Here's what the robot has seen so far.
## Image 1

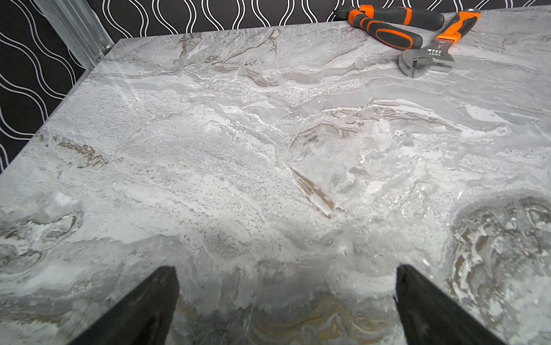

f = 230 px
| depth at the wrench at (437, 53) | 263 mm. |
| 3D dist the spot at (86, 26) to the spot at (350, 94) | 389 mm. |
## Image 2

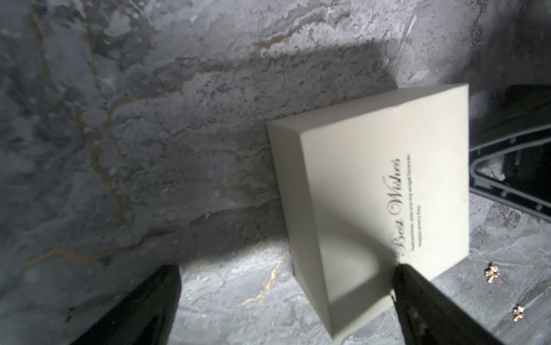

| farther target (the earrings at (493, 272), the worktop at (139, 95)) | The earrings. |
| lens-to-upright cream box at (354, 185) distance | 80 mm. |
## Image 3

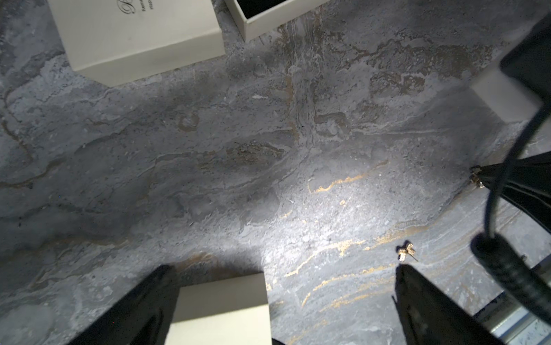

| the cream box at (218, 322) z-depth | 145 mm. |
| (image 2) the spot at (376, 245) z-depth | 89 mm. |
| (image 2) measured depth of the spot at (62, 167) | 83 mm. |
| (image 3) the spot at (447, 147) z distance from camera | 189 mm. |
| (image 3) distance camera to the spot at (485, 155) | 195 mm. |
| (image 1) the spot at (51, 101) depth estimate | 297 mm. |
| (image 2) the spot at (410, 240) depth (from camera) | 94 mm. |
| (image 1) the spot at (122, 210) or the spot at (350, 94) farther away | The spot at (350, 94). |
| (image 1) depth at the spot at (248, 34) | 352 mm. |
